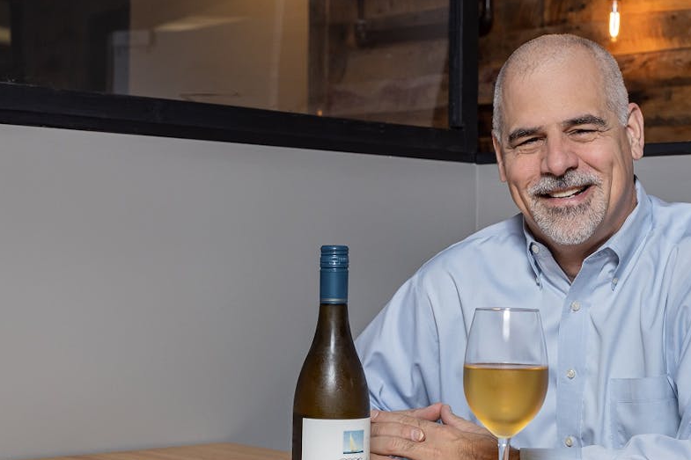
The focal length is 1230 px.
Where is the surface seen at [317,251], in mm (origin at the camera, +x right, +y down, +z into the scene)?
(-48, 36, 2092)

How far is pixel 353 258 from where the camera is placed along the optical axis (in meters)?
2.17

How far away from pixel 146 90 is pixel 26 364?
57cm

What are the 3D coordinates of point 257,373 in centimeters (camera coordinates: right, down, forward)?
(-14, 23, 201)

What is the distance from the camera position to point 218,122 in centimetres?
195

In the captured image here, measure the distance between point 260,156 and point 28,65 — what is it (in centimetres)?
40

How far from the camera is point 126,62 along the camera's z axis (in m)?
2.32

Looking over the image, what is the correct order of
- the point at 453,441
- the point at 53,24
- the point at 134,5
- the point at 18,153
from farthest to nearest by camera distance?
the point at 134,5 > the point at 53,24 > the point at 18,153 > the point at 453,441

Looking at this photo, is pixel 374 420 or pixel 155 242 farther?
pixel 155 242

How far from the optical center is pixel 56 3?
242 cm

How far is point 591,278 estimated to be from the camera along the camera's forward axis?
160 cm

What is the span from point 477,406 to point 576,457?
211 millimetres

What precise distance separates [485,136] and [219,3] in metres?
1.78

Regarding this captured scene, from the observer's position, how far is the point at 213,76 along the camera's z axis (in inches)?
98.6

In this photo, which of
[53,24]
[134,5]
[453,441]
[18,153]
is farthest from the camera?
[134,5]

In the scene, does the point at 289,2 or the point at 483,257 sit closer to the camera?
the point at 483,257

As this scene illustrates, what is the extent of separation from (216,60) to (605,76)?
1290 mm

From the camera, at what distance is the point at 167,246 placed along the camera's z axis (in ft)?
6.17

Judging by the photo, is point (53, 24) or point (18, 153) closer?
point (18, 153)

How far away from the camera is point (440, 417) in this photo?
1.35m

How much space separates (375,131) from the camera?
7.25 feet

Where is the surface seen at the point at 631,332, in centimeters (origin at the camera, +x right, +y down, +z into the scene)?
(37, 13, 155)

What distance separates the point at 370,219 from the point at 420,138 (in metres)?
0.21
